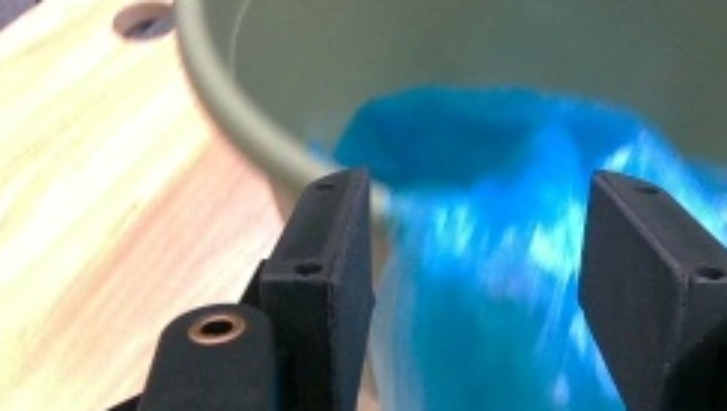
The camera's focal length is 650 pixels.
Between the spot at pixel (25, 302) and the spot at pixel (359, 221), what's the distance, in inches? 12.7
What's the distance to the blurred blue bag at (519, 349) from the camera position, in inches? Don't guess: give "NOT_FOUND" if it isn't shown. 5.4
